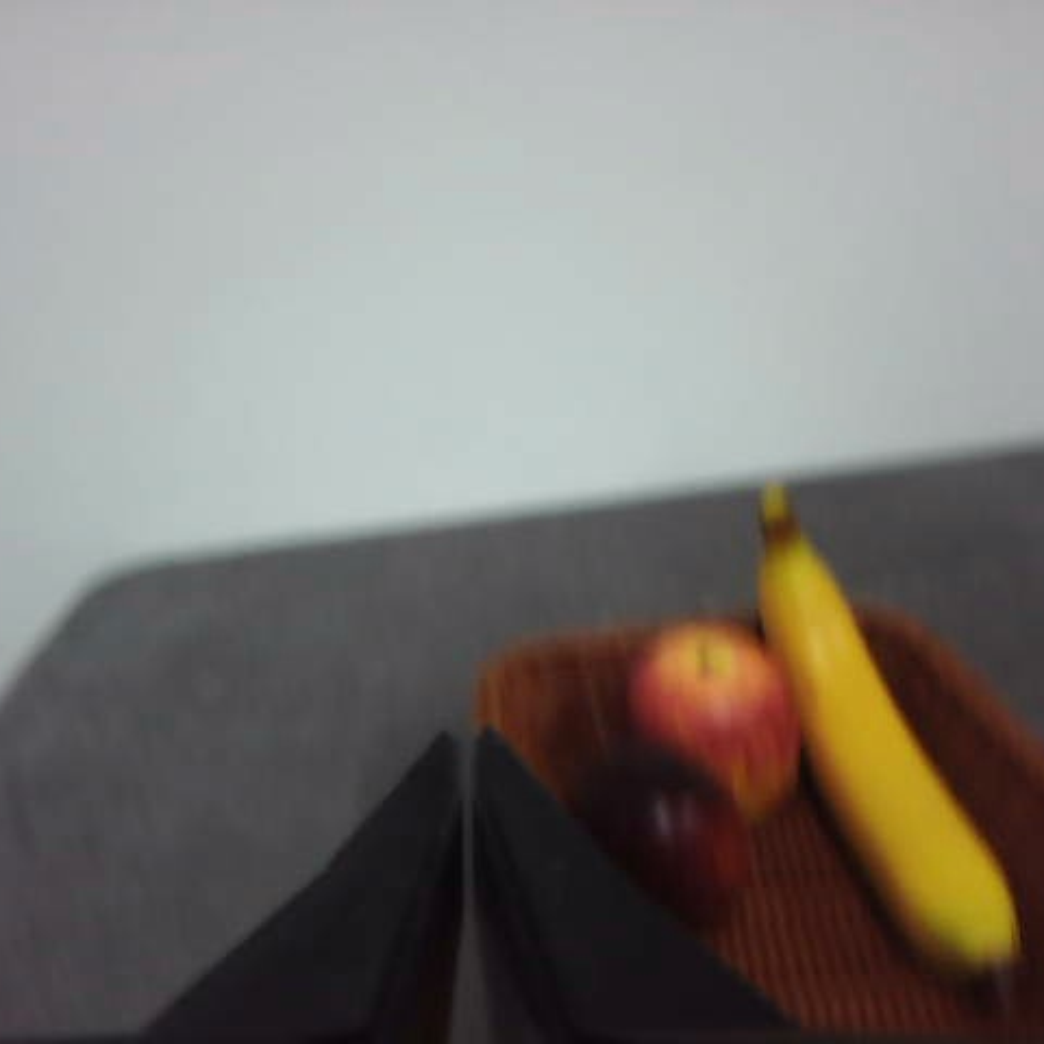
**What's the z-distance of the red apple near (710,694) from the camera in m? Digits only.**
0.375

**Wider than 0.02 meters? I mean the banana near (923,853). (yes/no)**
Yes.

**What's the biggest dimension of the banana near (923,853) in m? Digits only.**
0.174

